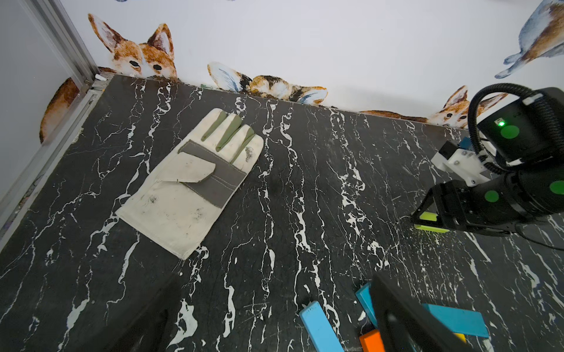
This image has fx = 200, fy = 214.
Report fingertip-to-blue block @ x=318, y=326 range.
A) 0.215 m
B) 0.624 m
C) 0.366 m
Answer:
A
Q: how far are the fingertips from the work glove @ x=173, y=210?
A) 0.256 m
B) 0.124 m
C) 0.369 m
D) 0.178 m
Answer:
A
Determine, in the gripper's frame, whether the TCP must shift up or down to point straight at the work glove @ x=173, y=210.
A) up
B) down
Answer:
B
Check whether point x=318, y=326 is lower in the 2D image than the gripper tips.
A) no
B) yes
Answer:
B
